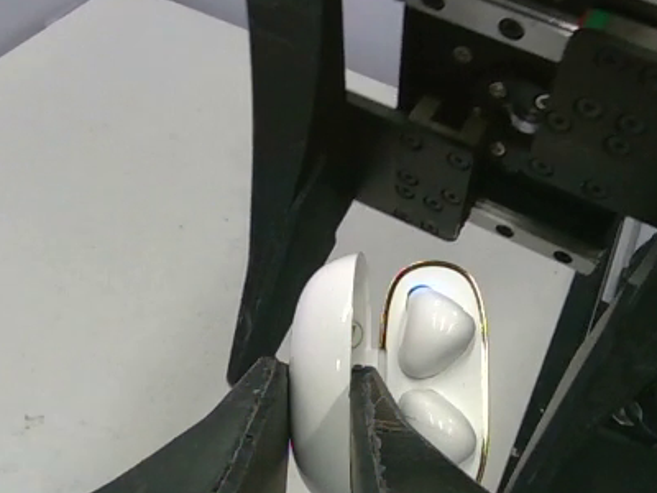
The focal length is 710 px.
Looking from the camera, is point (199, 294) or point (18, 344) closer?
point (18, 344)

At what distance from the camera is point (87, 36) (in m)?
0.911

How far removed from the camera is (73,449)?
54.0cm

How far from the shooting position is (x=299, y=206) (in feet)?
0.631

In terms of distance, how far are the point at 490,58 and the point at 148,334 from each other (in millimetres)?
494

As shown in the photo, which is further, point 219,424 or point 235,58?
point 235,58

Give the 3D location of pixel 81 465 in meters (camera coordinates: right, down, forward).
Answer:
(-0.188, 0.167, 0.533)

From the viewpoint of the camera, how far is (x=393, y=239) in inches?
28.84

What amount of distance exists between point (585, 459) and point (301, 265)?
466mm

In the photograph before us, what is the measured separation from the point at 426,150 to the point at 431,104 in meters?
0.013

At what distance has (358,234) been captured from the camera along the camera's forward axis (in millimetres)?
732

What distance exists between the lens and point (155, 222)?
71.1cm

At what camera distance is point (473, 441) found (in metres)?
0.145

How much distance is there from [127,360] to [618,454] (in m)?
0.424

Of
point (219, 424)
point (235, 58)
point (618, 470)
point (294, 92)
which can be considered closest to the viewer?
point (219, 424)

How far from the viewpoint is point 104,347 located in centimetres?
60.6

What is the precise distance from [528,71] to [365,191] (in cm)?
7.1

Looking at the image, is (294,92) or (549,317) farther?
(549,317)

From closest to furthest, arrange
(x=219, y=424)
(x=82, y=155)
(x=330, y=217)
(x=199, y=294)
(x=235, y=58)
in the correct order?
1. (x=219, y=424)
2. (x=330, y=217)
3. (x=199, y=294)
4. (x=82, y=155)
5. (x=235, y=58)

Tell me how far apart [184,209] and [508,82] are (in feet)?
1.878

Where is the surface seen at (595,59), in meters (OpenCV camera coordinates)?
(0.057, -0.040, 0.154)

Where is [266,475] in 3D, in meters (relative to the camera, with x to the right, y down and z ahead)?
(-0.009, 0.034, 0.102)

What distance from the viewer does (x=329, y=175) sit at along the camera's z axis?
0.661 ft
